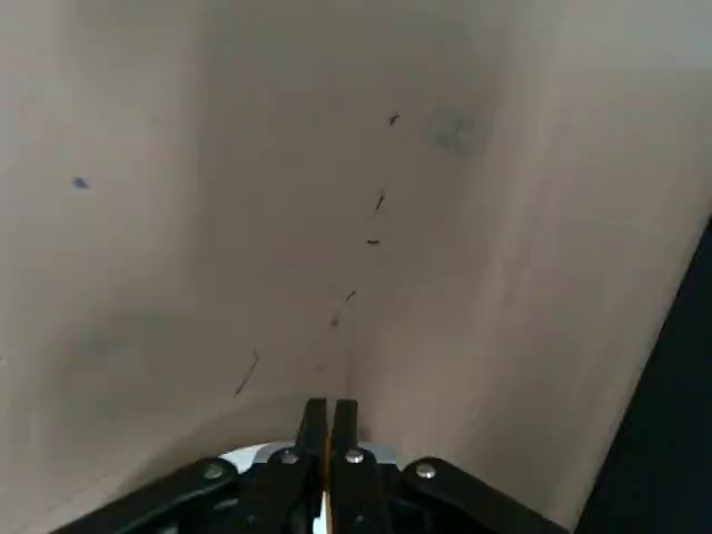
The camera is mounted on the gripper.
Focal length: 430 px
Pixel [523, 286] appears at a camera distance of 0.31 metres.
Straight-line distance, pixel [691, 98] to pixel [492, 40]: 0.30 metres.
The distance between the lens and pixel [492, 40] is 0.21 metres.
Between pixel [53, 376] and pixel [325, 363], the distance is 0.11 metres.
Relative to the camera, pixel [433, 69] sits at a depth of 0.19 metres.
